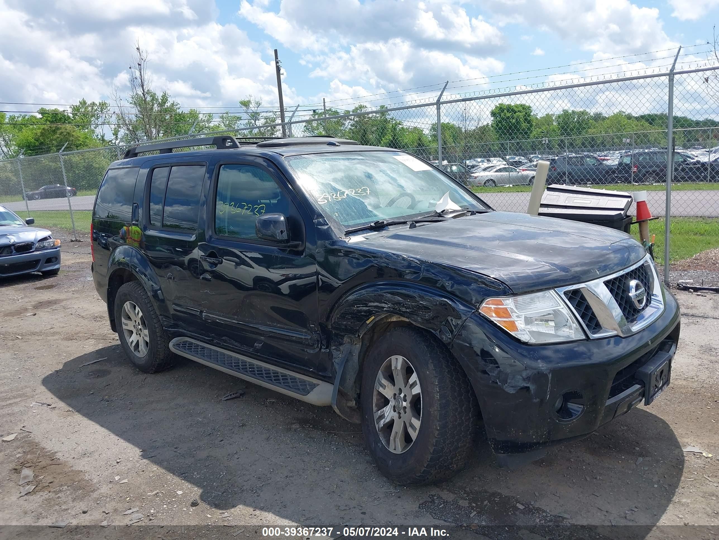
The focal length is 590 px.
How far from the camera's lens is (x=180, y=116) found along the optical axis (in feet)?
155

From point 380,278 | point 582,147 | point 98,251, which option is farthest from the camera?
point 582,147

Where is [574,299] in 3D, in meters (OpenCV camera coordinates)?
(1.07, 0.14, 2.95)

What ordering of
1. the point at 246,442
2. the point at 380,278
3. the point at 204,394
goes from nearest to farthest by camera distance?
the point at 380,278 → the point at 246,442 → the point at 204,394

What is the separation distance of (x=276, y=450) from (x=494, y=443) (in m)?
1.59

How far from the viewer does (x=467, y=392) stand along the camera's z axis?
2988 mm

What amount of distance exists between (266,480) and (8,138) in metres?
87.1

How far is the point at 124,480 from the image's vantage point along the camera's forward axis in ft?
12.0

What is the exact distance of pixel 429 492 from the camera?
324cm

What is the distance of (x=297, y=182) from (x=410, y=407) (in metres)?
1.63

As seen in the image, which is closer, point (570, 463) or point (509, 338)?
point (509, 338)

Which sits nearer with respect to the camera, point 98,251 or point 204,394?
point 204,394

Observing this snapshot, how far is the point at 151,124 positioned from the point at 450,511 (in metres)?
23.4

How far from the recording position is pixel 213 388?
16.7 feet

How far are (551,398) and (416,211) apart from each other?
182 cm

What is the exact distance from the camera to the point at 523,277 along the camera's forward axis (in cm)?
289

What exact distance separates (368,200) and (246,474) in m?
1.92

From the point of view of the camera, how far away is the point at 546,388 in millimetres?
2740

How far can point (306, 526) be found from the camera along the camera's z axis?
9.96ft

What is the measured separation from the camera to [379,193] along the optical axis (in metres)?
4.17

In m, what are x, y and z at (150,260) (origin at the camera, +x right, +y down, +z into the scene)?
(-1.80, -0.09, 5.12)

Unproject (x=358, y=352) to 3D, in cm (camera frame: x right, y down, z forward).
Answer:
(-1, 48, 350)

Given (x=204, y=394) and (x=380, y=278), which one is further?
(x=204, y=394)
